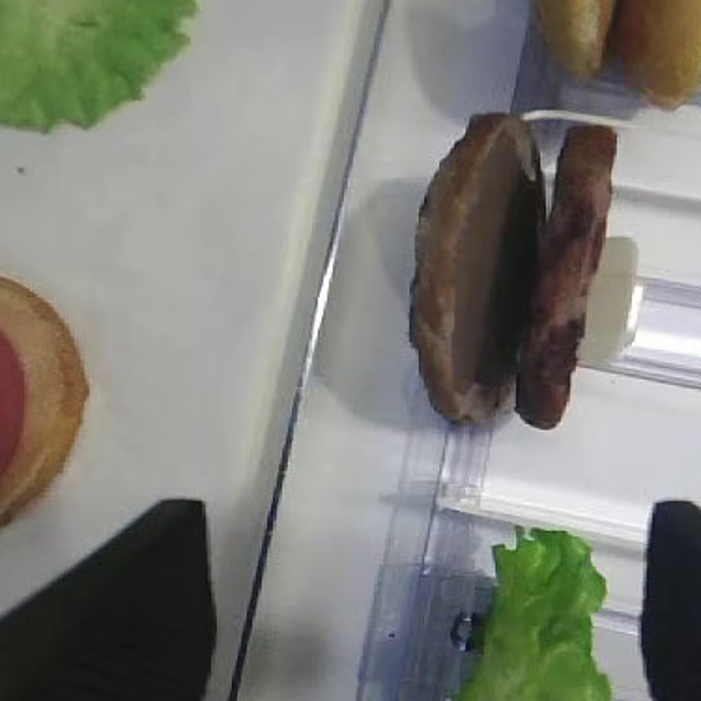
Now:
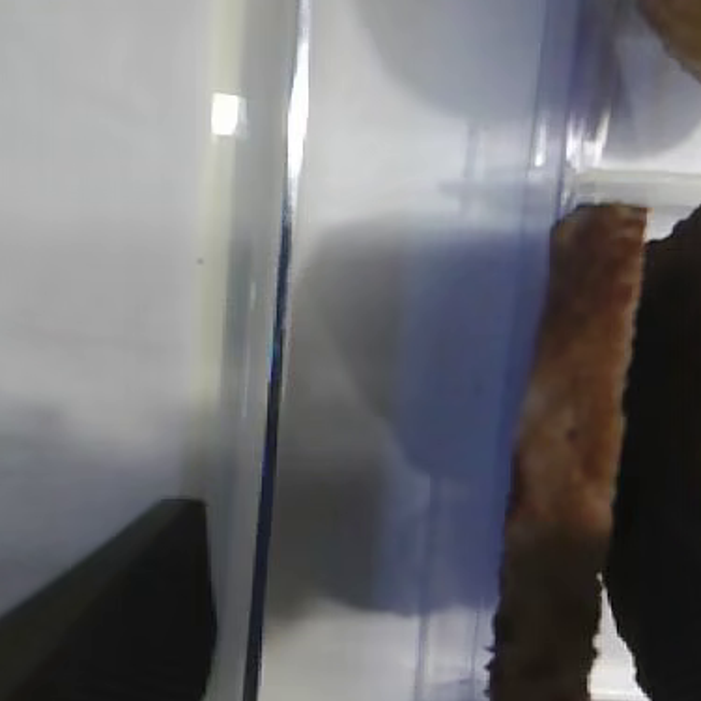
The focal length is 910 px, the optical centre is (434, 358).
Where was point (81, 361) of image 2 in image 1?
[230, 242]
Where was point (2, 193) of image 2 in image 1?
[206, 145]
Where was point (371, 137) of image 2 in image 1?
[413, 133]
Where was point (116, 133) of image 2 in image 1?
[272, 119]
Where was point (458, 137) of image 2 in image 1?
hidden
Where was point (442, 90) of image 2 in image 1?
[457, 110]
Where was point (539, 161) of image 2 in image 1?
hidden
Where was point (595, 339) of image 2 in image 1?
[474, 145]
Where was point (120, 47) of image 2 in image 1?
[282, 75]
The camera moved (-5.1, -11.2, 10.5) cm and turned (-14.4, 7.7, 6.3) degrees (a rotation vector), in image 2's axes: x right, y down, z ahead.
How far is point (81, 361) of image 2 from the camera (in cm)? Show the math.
Same point in image 1: (230, 242)
Lens distortion: small
With the camera's turn undone = (230, 242) rotated by (14.4, -7.7, -6.3) degrees = (52, 20)
Shift in y = 20 - 361 = -341 px
Pixels from centre = 20 - 358 = -338 px
Depth = (focal length · move down - pixels from centre · move ahead) / shift = (910 · (-11.2) - (-338) · 10.5) / (-341) = (-10192 - (-3549)) / (-341) = -6643 / (-341) = 19.5 cm
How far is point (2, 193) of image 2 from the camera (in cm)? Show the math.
Same point in image 1: (206, 145)
Lens distortion: small
With the camera's turn undone = (206, 145) rotated by (14.4, -7.7, -6.3) degrees = (1, -96)
Shift in y = -96 - 193 = -289 px
Pixels from centre = -96 - 358 = -454 px
Depth = (focal length · move down - pixels from centre · move ahead) / shift = (910 · (-11.2) - (-454) · 10.5) / (-289) = (-10192 - (-4767)) / (-289) = -5425 / (-289) = 18.8 cm
